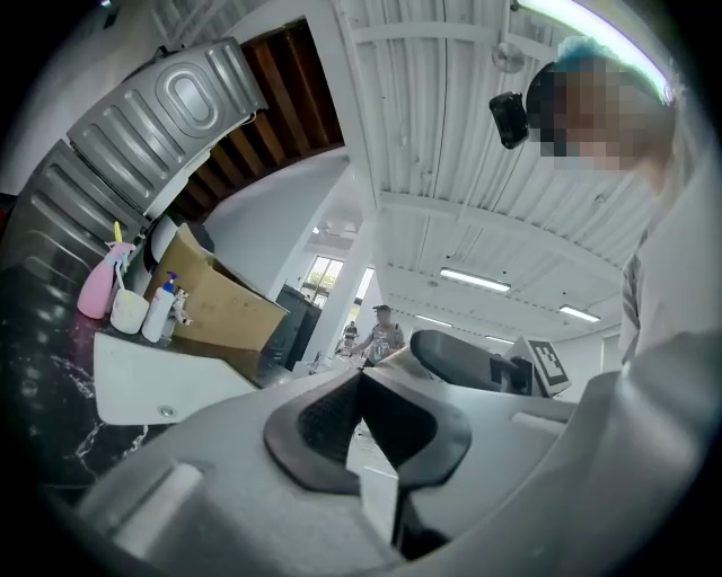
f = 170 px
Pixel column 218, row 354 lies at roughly 523 millimetres from the camera.
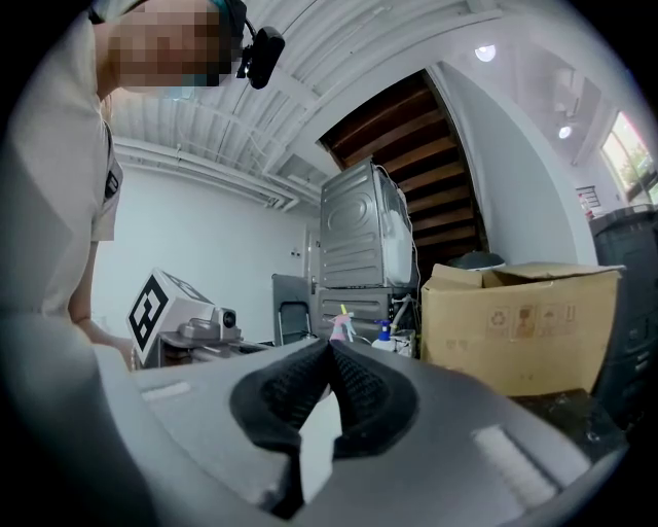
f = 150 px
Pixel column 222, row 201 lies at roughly 1931 millimetres from the camera.
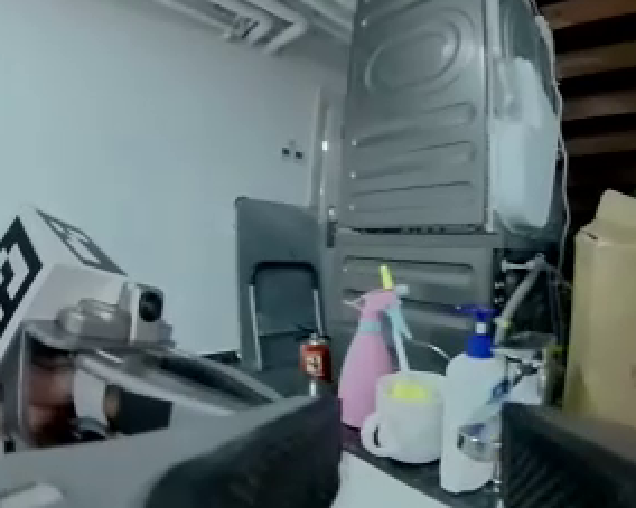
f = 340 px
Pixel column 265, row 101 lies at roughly 2421 millimetres from the camera.
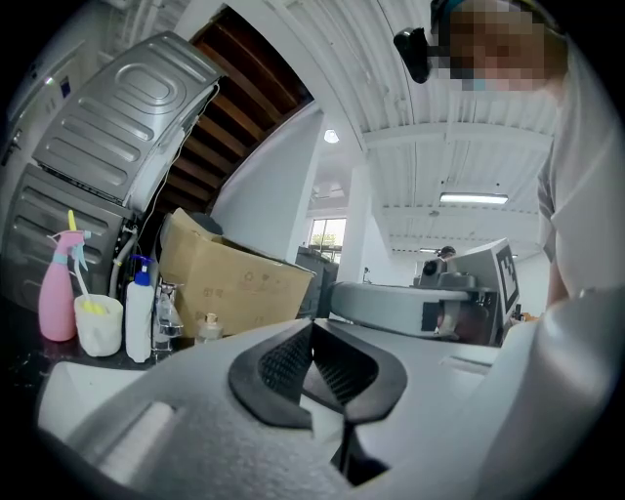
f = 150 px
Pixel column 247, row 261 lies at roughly 423 millimetres from the camera.
